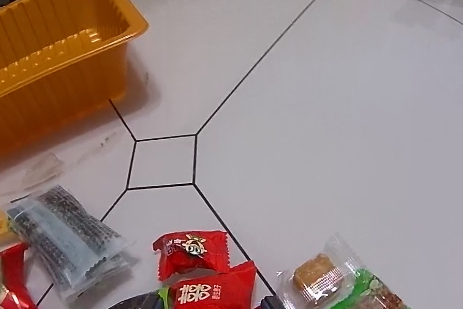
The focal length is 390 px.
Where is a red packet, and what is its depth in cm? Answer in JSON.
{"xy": [4, 306], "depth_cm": 17.7}
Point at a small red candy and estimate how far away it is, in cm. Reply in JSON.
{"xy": [203, 250], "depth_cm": 19.8}
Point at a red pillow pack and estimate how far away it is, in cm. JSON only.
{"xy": [211, 308], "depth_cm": 13.6}
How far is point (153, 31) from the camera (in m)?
0.378
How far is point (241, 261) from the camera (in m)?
0.212
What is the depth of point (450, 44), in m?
0.315
